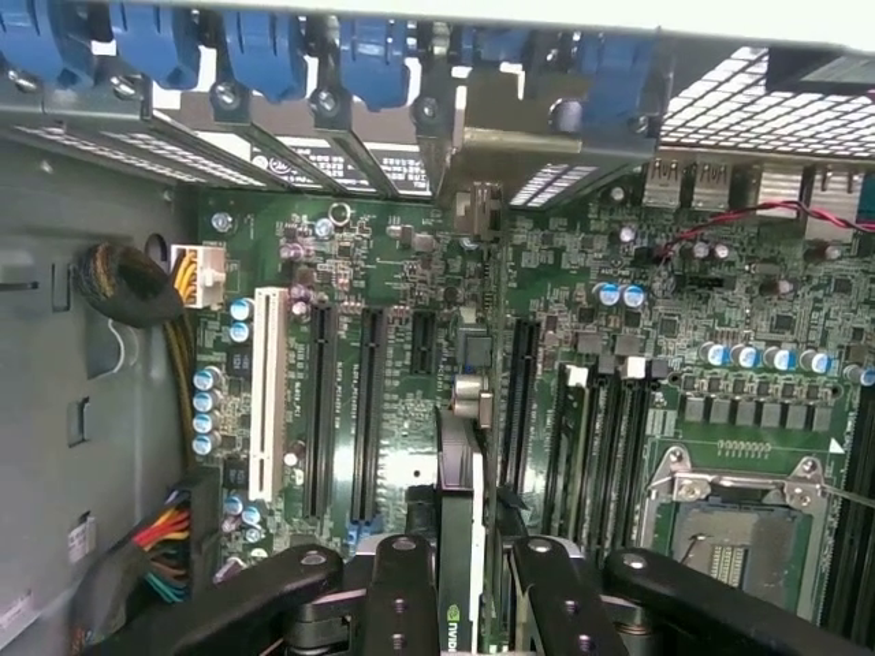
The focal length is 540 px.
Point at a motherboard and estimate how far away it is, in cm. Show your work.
Location: (676, 390)
Endpoints: (198, 356), (854, 421)
Apparent size = sqrt((854 - 198)^2 + (421 - 356)^2) = 659 px
True size ≈ 27.2 cm
Distance = focal length * true size / apparent size = 540 * 27.2 / 659 = 22.3 cm
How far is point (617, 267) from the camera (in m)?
0.21
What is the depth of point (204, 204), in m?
0.22
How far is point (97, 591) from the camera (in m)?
0.17
